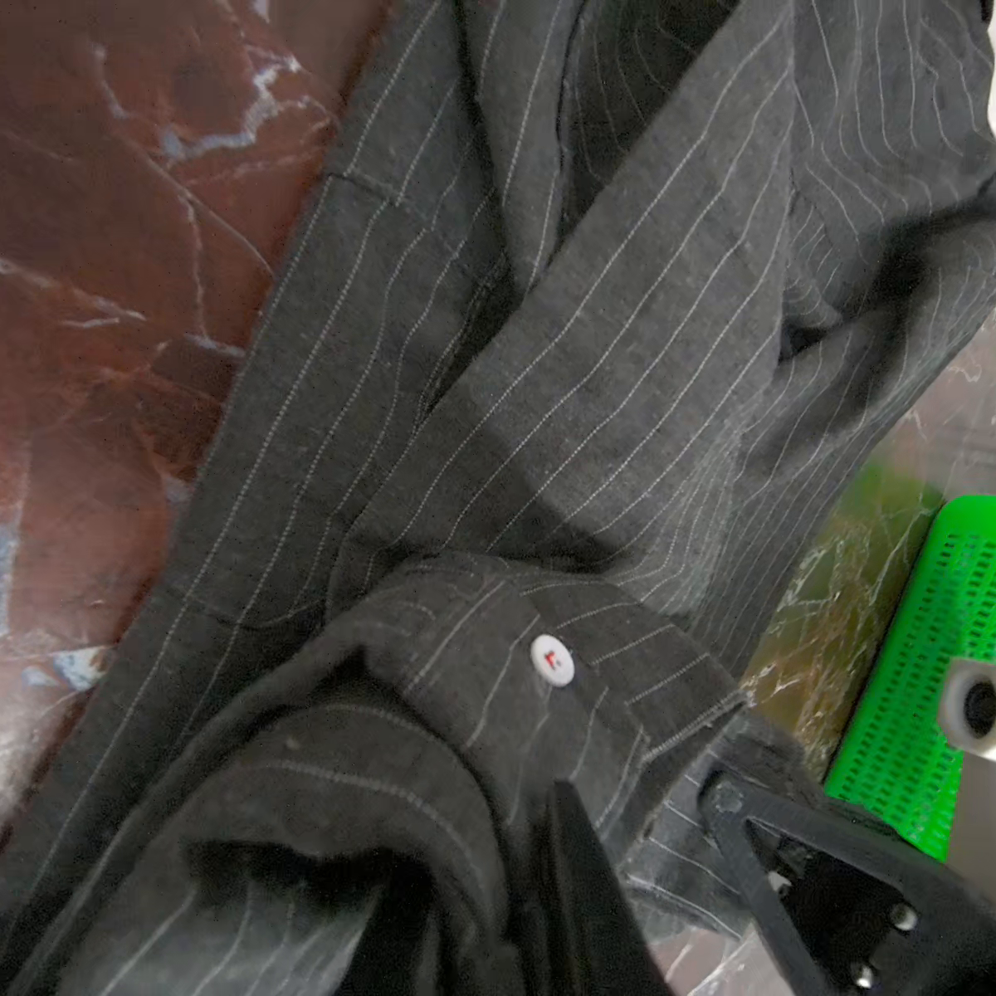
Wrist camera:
### How far are the pincers' tips from the striped cloth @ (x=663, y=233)?
A) 0.503 metres
B) 0.127 metres
C) 0.252 metres
B

### How far are the pincers' tips from the white button?
A) 0.033 metres
B) 0.047 metres
A

